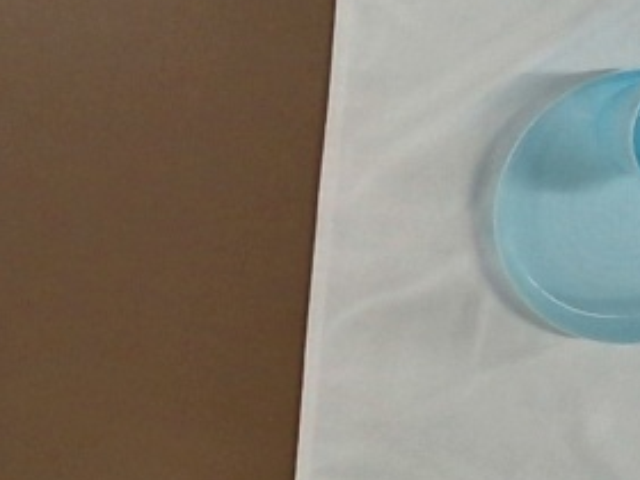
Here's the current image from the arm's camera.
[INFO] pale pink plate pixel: No pale pink plate in view
[INFO] depth to the plate located at (604,259): 0.623 meters
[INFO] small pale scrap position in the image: Not found
